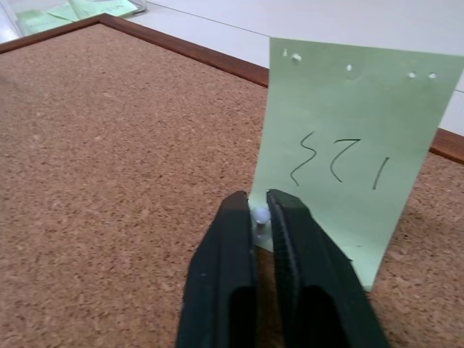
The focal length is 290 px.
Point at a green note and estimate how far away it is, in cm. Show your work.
Pixel: (355, 112)
Endpoints: (267, 110), (416, 174)
Apparent size = √((416 - 267)² + (174 - 110)²) = 162 px
Real size ≈ 4.9 cm
Depth = focal length · real size / apparent size = 290 · 4.9 / 162 = 8.8 cm
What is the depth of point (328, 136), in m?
0.090
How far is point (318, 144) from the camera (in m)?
0.092
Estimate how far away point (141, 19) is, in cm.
32.1
